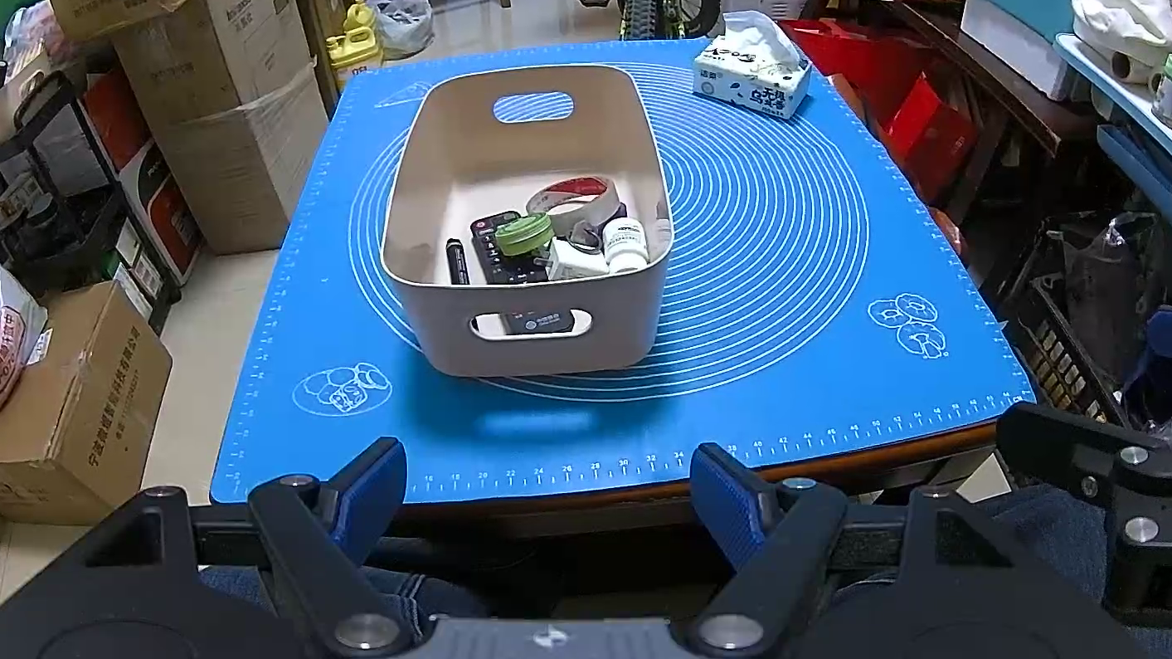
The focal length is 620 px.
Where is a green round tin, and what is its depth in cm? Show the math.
Location: (523, 236)
Opposite edges: (495, 243), (553, 228)
Span in the image = √((553 - 495)² + (243 - 228)²) = 60 px
Real span ≈ 4.9 cm
Depth = focal length · real span / span in the image = 620 · 4.9 / 60 = 50.6 cm
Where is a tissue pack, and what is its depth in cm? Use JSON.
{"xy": [751, 73], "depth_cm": 68.1}
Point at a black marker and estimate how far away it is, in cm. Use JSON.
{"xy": [457, 261], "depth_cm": 54.3}
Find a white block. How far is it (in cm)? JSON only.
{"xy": [573, 261], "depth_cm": 50.2}
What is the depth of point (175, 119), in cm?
104.1
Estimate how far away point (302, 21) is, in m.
1.322
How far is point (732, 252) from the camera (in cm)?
55.0
